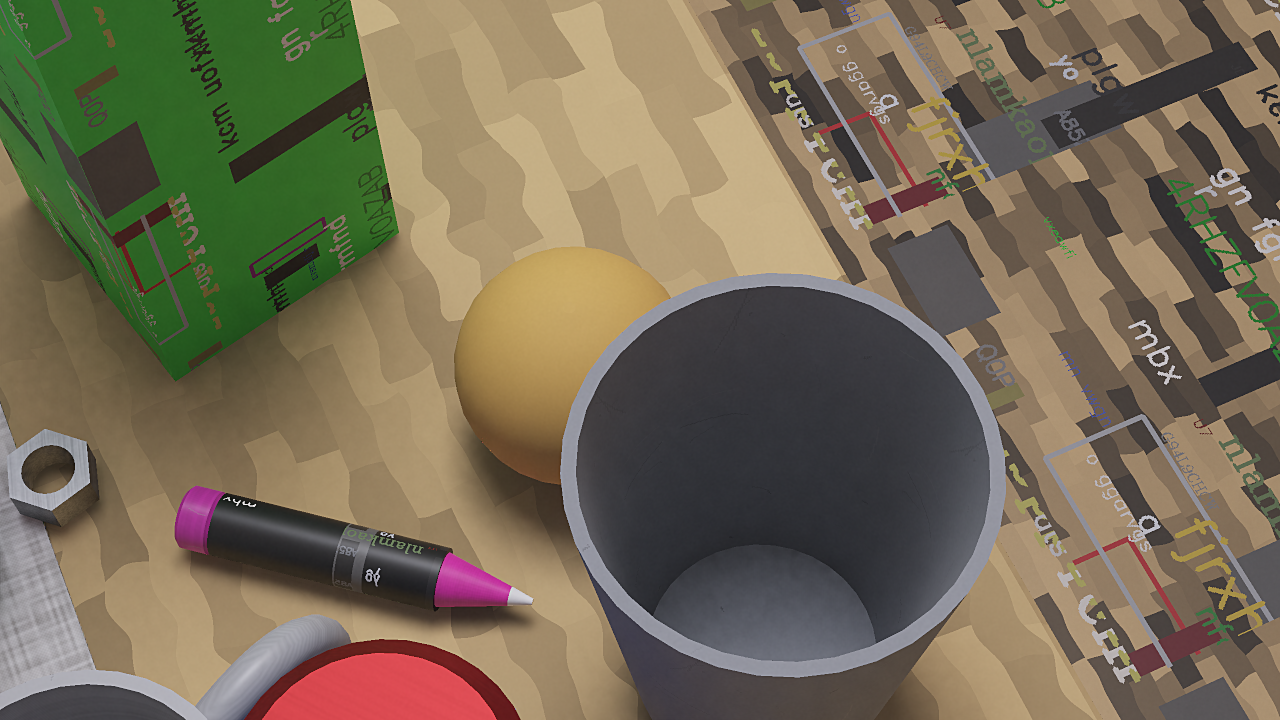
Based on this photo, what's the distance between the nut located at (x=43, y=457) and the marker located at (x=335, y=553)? around 3.1 inches
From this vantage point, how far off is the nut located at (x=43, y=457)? around 20.8 inches
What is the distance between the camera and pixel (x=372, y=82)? around 23.1 inches
